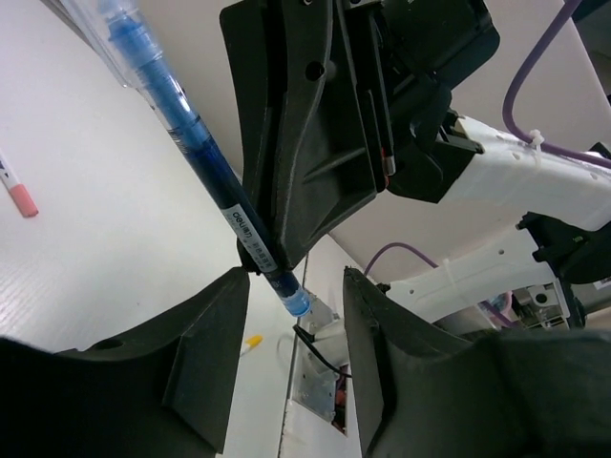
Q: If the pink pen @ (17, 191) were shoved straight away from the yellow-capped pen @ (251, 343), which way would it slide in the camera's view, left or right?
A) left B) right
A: A
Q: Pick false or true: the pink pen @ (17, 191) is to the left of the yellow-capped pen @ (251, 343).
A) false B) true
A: B
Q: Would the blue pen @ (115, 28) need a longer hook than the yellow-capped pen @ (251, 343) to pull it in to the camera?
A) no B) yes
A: A
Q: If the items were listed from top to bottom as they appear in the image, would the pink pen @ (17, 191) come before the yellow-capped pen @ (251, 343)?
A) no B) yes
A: B
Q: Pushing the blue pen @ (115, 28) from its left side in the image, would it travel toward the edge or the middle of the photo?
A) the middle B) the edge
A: A
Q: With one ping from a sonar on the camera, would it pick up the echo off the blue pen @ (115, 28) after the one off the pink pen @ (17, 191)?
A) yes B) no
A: B
